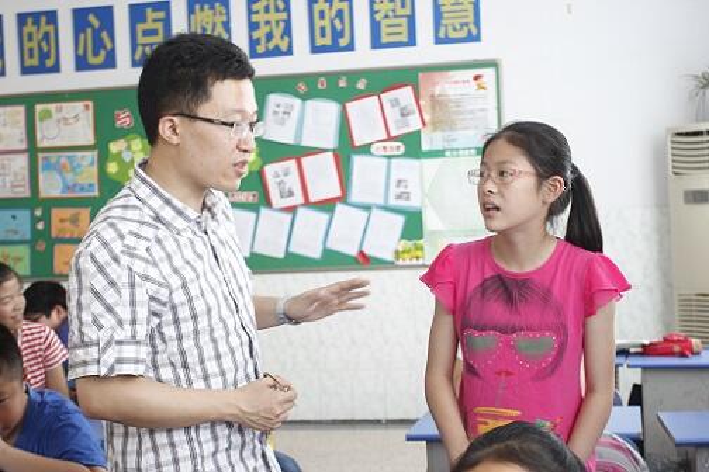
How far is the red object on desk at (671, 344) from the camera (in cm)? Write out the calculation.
Opposite edges: (642, 345), (702, 347)
Real span ≈ 25.2 cm
Span in the image = √((702 − 642)² + (347 − 345)²) = 60 px
Focal length ≈ 1060 px
Depth = focal length × real span ÷ span in the image = 1060 × 25.2 ÷ 60 = 445.2 cm
